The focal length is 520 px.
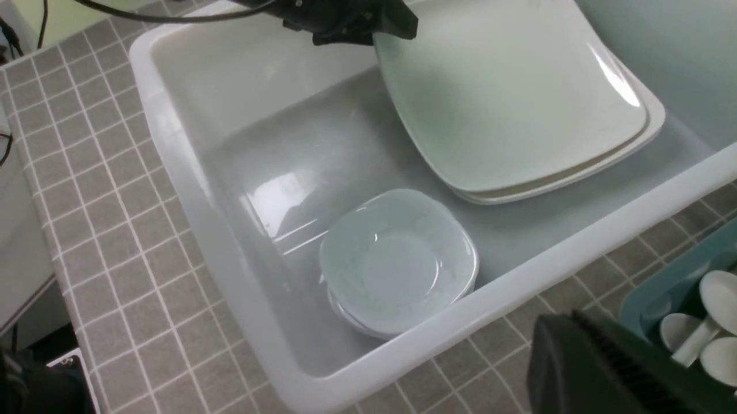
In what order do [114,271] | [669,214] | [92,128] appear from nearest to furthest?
1. [669,214]
2. [114,271]
3. [92,128]

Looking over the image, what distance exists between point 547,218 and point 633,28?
0.237 m

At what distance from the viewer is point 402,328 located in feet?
1.395

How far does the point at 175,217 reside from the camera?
562 millimetres

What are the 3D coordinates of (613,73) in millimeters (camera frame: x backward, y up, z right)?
(-549, 150, 245)

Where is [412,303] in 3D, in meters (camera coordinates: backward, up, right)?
(-0.456, -0.076, 0.029)

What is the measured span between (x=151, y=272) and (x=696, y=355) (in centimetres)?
50.0

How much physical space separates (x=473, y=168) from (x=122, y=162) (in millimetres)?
398

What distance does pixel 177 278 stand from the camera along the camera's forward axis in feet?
1.731

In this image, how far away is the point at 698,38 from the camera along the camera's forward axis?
0.495 meters

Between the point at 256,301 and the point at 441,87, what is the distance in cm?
34.1

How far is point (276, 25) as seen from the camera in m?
0.521

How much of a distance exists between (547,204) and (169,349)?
15.39 inches

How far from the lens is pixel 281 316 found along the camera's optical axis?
1.246 feet

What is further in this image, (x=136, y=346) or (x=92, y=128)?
(x=92, y=128)

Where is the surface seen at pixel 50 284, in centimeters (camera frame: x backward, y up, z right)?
(-69.2, -9.0, -43.3)

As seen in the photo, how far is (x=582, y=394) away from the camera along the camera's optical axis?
0.277 ft

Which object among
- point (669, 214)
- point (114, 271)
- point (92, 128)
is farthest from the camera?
point (92, 128)

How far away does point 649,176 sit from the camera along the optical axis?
1.719 ft

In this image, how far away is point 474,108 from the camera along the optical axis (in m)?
0.569

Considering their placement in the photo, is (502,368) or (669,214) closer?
(669,214)

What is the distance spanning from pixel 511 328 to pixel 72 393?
0.397 metres
